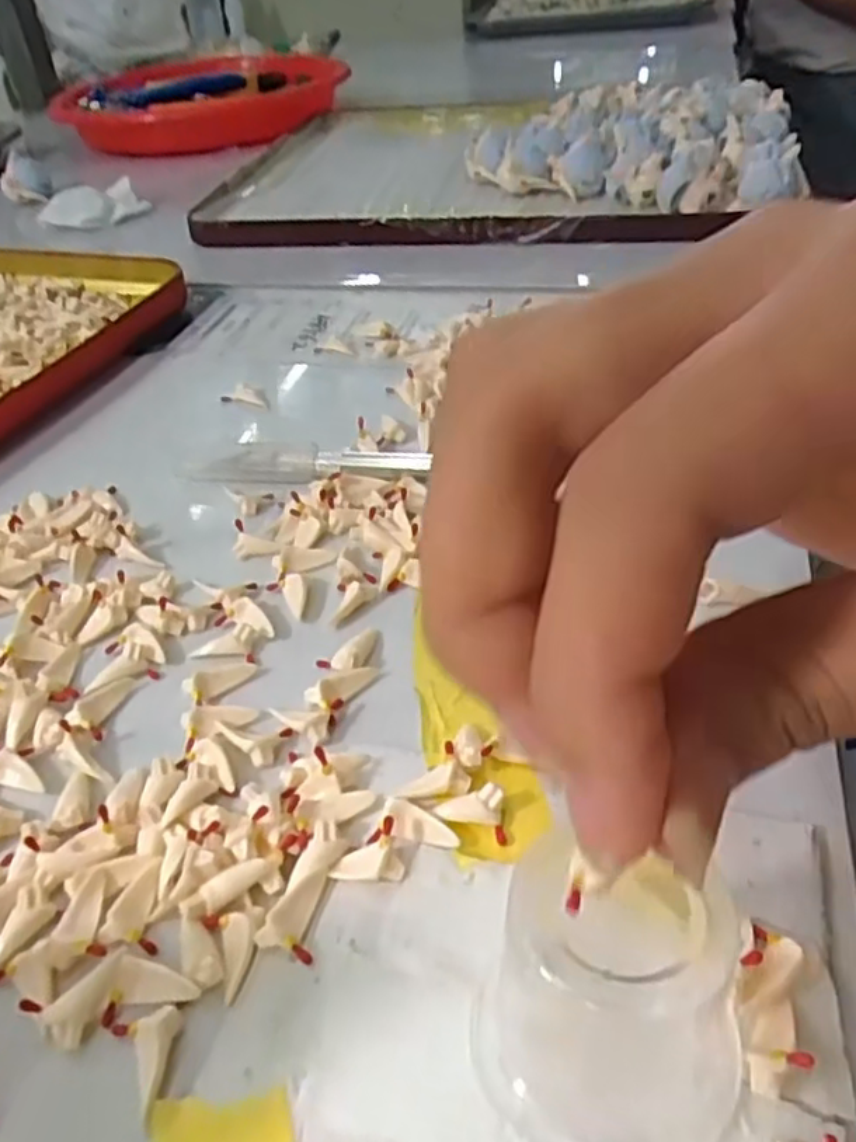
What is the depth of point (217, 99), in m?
0.641
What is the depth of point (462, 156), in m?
0.474
